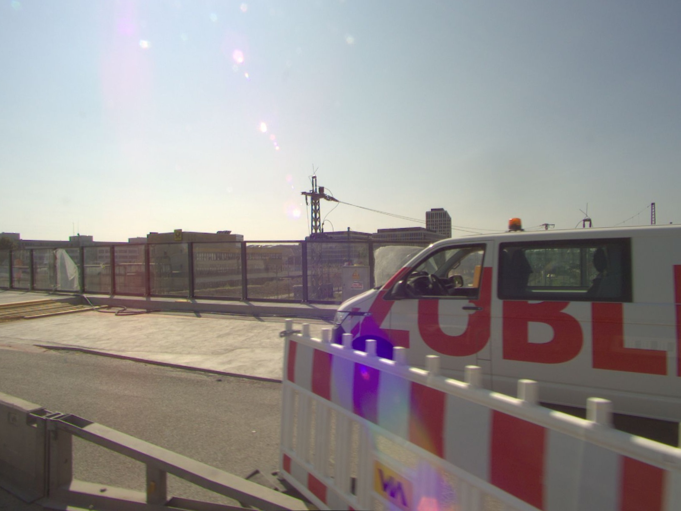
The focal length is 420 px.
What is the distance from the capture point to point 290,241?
12674mm

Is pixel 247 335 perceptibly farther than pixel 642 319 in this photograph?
Yes

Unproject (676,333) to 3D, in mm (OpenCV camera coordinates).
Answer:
(2819, 628, 3625)

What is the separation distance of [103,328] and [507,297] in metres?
9.40

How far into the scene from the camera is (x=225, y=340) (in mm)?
8627

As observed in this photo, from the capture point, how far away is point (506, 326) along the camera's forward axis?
4274mm

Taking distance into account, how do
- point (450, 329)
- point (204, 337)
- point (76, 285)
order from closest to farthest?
1. point (450, 329)
2. point (204, 337)
3. point (76, 285)

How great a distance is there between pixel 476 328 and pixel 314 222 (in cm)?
2030

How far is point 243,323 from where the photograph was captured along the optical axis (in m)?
10.7

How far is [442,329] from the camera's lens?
15.0 feet

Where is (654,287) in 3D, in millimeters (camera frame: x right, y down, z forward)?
(2732, 270, 3761)

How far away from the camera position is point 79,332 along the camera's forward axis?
9337mm

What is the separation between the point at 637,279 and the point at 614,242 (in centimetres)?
38

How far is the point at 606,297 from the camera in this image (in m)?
3.94

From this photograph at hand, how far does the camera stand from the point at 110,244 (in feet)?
50.9

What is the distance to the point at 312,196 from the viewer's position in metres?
24.3

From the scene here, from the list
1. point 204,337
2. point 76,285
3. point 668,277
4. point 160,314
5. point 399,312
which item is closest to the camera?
point 668,277

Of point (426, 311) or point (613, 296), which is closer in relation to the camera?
point (613, 296)

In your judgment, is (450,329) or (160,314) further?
(160,314)

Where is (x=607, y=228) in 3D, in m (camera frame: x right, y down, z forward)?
(2.69, -0.26, 4.35)

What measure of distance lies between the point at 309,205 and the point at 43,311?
544 inches

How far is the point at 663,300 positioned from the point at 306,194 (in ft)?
67.4

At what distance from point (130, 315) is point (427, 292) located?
990 cm
